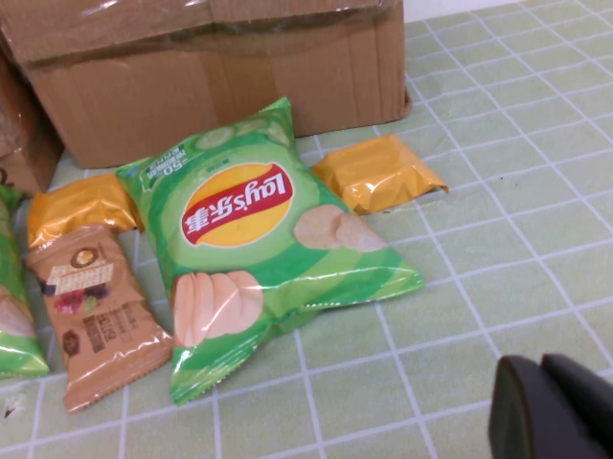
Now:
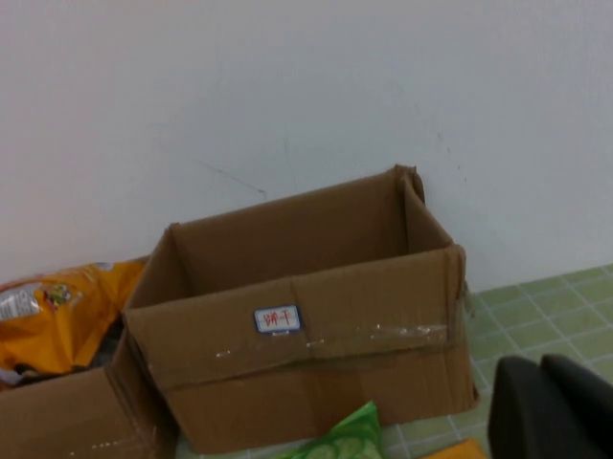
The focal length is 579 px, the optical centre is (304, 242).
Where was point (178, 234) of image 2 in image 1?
out of view
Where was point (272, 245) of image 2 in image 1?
out of view
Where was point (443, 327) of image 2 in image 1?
out of view
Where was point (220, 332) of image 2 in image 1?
out of view
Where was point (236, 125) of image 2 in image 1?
out of view
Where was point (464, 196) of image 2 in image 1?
out of view
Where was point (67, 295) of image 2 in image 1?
out of view
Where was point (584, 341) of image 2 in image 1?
[536, 56]
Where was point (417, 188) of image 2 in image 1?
out of view
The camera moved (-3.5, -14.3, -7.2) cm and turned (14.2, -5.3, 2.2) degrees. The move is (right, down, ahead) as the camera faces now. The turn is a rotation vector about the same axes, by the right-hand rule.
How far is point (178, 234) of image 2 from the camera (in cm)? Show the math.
Match in image 1: out of view, so can't triangulate
Depth ≈ 62.9 cm
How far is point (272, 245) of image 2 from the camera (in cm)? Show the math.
Match in image 1: out of view, so can't triangulate
Depth ≈ 63.8 cm
